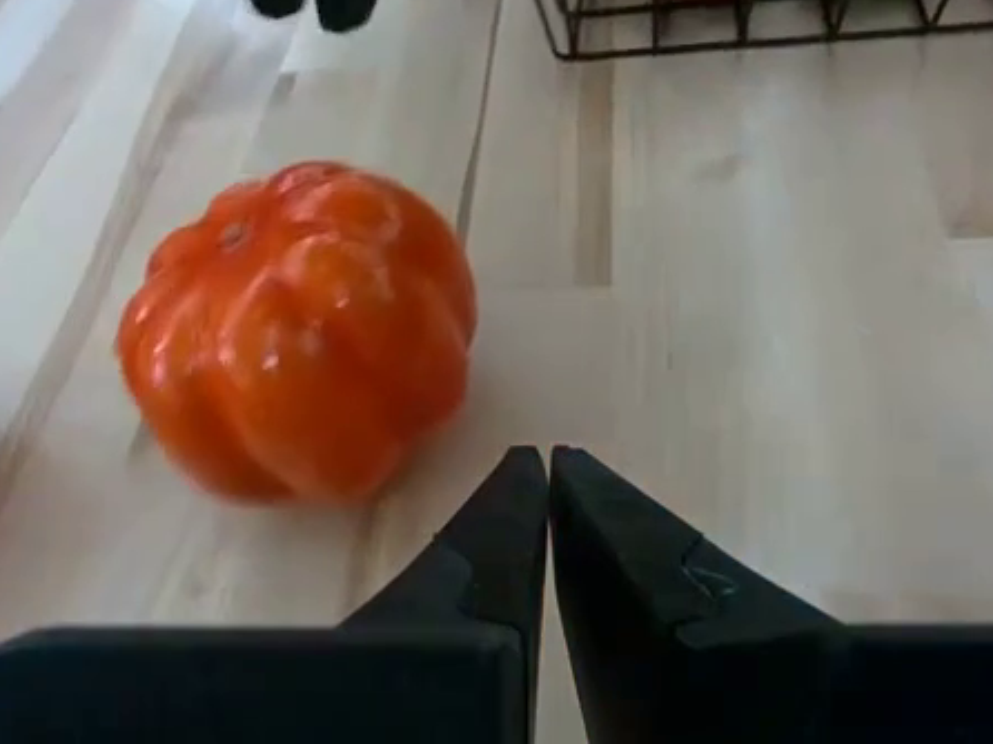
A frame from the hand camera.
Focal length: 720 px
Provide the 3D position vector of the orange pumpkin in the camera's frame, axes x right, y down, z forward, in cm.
(-3.4, -0.4, 13.5)
